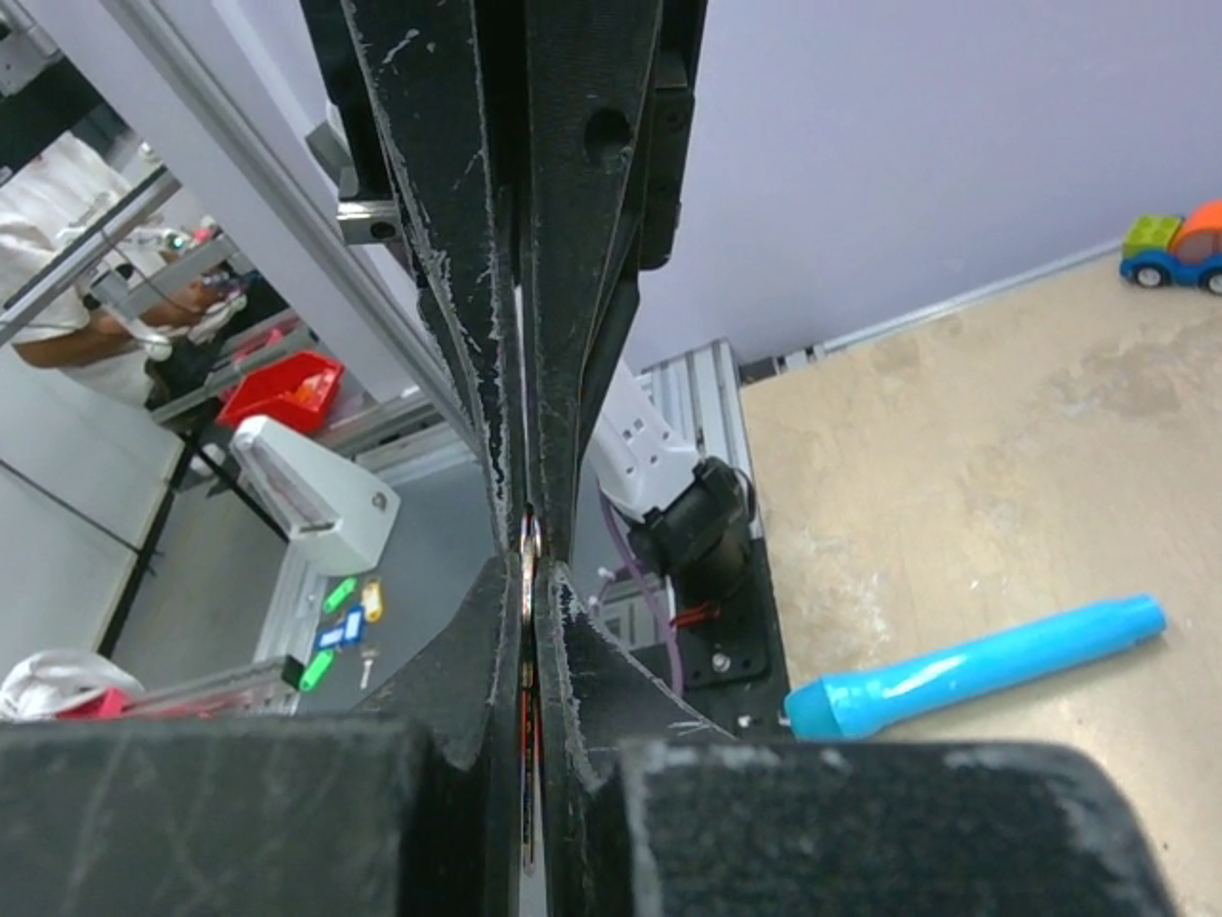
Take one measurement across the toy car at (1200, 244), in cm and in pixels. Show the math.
Real size ≈ 6.0 cm
Edge pixels: (1200, 207), (1200, 285)
Apparent size = 285 - 207 = 78 px
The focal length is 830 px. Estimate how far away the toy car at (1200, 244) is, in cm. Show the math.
Distance = focal length × real size / apparent size = 830 × 6.0 / 78 = 63.8 cm
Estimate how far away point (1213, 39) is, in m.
0.649
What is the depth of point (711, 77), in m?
0.695
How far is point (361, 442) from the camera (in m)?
1.239
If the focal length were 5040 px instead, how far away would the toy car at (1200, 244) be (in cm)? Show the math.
Distance = focal length × real size / apparent size = 5040 × 6.0 / 78 = 387.7 cm
